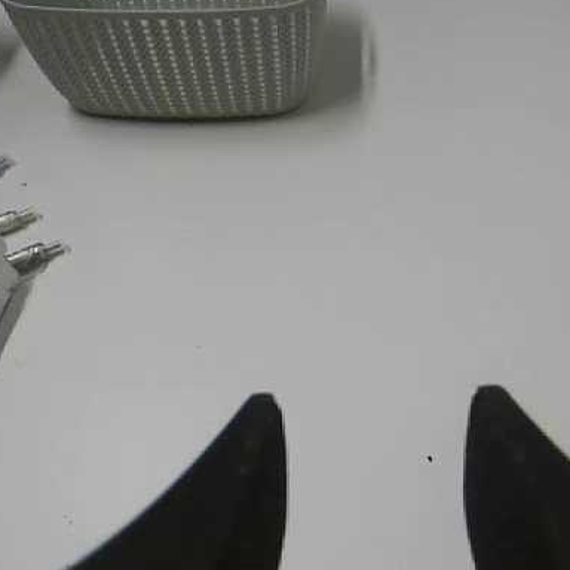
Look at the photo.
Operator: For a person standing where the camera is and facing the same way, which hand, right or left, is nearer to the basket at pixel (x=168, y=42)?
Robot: left
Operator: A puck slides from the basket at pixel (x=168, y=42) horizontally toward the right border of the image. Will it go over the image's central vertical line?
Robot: yes
